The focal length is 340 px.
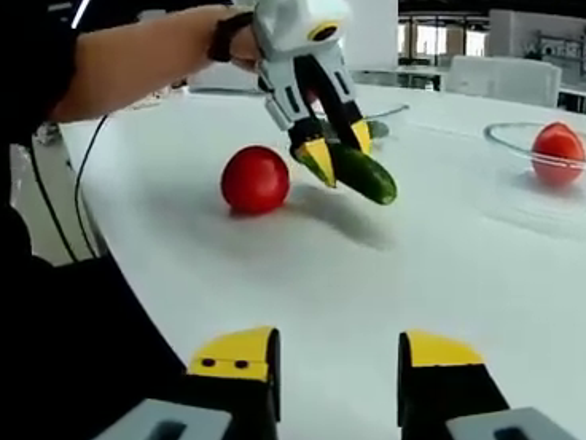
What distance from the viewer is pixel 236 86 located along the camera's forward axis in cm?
130.3

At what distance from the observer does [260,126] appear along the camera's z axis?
0.726 metres

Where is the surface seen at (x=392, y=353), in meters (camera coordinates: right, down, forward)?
(0.060, 0.087, 0.196)

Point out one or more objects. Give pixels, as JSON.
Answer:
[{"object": "bowl", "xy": [554, 153]}]

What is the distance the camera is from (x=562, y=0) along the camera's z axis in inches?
130.99

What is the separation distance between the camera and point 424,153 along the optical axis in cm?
52.0

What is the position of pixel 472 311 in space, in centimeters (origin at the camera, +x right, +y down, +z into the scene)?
(12.8, 7.2, 21.6)

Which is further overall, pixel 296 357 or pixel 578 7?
pixel 578 7

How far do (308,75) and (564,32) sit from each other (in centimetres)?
638.5

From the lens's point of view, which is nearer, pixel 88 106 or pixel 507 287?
pixel 507 287

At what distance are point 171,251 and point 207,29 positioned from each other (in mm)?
227

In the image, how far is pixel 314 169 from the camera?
31.1cm

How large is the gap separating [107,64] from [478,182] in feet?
1.593

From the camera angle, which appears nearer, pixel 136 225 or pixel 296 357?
pixel 296 357

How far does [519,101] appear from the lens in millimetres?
984

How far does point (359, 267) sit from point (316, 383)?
121 millimetres

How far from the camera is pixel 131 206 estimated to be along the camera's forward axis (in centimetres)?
39.3

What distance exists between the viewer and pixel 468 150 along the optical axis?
0.531 m
